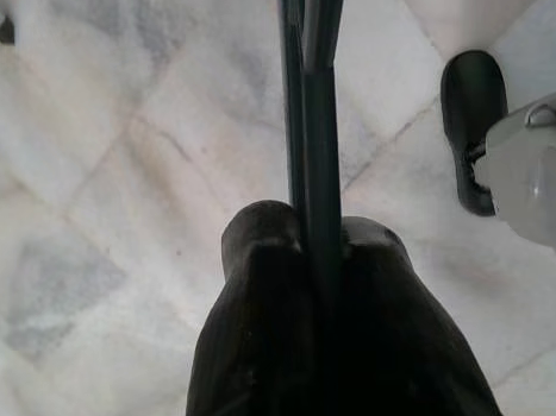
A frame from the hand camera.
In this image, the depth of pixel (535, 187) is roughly 11.7 in.
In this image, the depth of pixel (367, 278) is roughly 2.7 in.
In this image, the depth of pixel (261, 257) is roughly 2.8 in.
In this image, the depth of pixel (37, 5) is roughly 25.5 in.
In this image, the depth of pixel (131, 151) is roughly 26.7 in.
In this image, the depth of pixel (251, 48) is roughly 24.0 in.
